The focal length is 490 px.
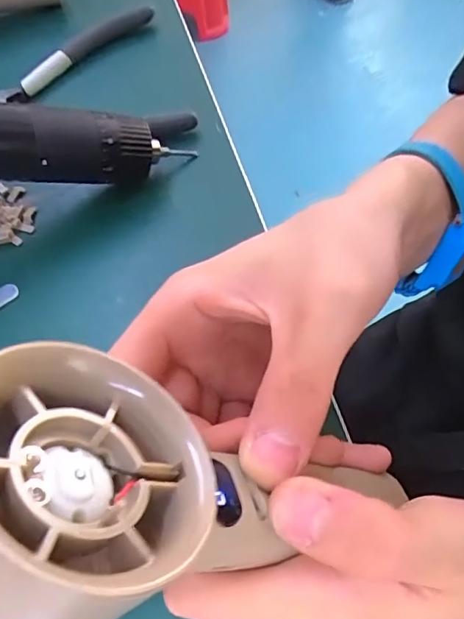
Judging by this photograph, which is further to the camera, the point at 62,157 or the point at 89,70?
the point at 89,70

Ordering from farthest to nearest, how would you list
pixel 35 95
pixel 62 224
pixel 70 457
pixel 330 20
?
pixel 330 20, pixel 35 95, pixel 62 224, pixel 70 457

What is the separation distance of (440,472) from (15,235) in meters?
0.29

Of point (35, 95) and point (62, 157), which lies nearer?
point (62, 157)

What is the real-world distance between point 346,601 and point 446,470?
20.6 centimetres

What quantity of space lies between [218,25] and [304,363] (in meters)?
1.67

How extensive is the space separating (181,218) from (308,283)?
0.608 ft

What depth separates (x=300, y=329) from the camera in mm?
147

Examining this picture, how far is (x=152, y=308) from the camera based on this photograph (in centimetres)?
16.9

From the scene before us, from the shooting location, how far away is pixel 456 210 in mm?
251

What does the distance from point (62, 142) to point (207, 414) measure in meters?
0.16

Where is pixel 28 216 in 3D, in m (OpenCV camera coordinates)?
(-0.119, -0.051, 0.287)

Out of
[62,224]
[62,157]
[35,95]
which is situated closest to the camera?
[62,157]

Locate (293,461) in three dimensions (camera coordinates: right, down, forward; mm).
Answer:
(17, 44, 133)

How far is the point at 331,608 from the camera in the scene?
12.1 cm

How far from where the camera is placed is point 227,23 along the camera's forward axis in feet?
5.56

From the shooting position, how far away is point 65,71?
352 millimetres

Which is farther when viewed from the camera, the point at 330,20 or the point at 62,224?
the point at 330,20

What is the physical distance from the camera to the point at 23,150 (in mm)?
253

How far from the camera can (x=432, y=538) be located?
0.12 meters

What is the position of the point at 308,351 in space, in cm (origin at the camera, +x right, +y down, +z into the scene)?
(2.2, 1.4, 14.4)

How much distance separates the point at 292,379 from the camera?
0.14 meters
